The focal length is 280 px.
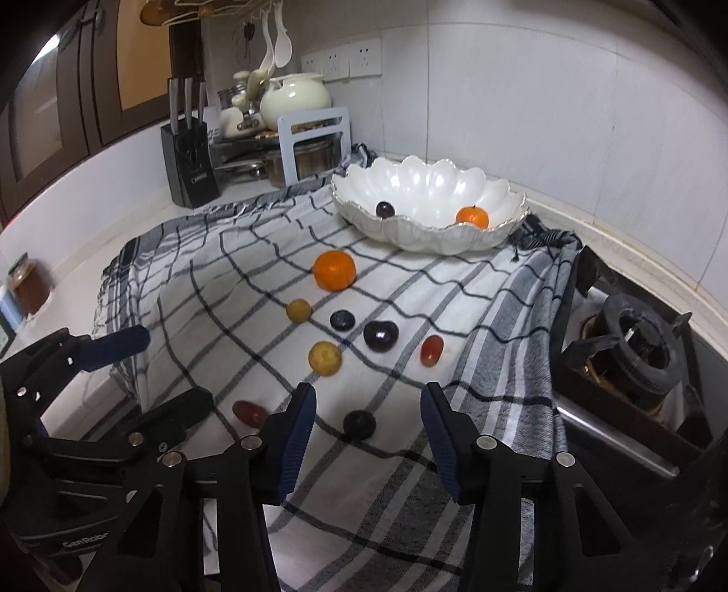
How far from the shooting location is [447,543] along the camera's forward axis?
0.117 meters

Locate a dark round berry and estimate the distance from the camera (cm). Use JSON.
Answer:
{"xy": [360, 424], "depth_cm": 17.8}

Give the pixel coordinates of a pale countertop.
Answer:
[80, 291]

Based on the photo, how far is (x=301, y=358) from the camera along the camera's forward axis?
0.763 ft

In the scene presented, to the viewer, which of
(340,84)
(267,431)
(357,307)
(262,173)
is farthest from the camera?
(262,173)

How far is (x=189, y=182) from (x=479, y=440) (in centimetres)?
70.6

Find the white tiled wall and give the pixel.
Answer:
(546, 91)

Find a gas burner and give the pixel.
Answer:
(637, 345)

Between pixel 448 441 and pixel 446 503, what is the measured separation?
96 mm

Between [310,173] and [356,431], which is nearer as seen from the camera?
[356,431]

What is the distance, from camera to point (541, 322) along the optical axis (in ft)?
0.652

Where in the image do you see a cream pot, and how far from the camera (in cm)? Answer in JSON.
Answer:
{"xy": [295, 95], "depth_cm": 42.7}

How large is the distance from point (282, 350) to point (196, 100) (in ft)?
2.836

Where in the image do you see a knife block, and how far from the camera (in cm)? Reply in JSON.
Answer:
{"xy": [189, 155], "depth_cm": 45.7}

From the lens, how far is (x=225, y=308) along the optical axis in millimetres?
281

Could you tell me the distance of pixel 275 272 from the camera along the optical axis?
324 mm

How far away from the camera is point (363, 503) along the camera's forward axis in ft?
0.460

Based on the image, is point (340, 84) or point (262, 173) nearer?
point (340, 84)

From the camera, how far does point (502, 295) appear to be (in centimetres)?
25.7

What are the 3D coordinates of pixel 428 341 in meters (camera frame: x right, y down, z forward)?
(0.050, 0.024, 0.228)

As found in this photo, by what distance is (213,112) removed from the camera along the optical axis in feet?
1.855

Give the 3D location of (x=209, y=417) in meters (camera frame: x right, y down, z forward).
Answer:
(-0.128, 0.084, 0.189)

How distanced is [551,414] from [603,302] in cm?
21.8
